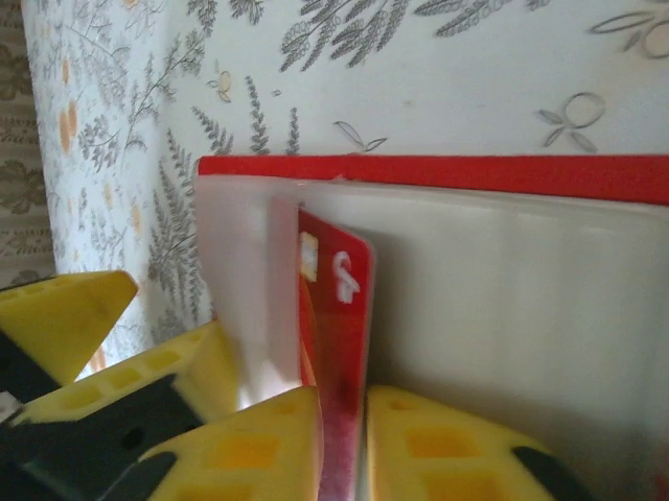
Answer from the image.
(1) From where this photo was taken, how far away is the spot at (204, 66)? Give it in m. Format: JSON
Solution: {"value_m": 0.157}
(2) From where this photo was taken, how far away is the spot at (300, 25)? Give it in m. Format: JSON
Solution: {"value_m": 0.113}
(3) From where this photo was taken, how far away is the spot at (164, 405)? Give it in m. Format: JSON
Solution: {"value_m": 0.112}
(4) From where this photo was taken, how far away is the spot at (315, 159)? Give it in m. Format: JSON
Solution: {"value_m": 0.113}
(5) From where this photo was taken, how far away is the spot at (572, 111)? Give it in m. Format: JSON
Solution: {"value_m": 0.066}
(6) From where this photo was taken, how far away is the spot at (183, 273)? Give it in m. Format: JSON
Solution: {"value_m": 0.195}
